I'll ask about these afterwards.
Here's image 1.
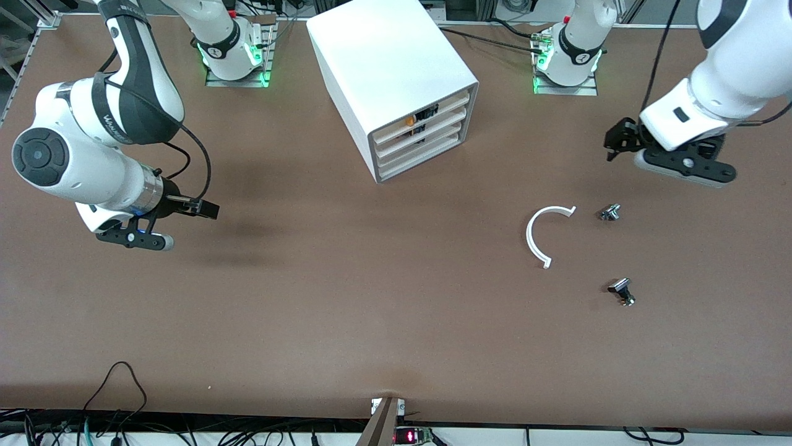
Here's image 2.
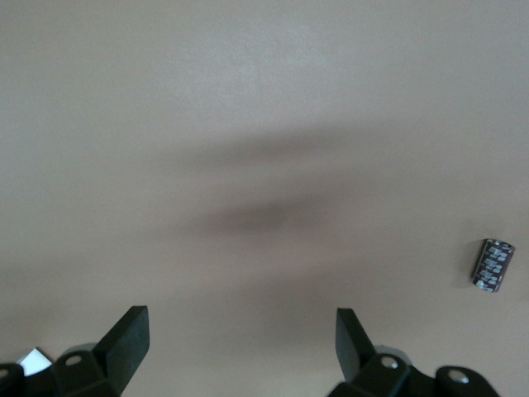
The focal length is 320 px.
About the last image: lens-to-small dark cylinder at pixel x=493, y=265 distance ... 15 inches
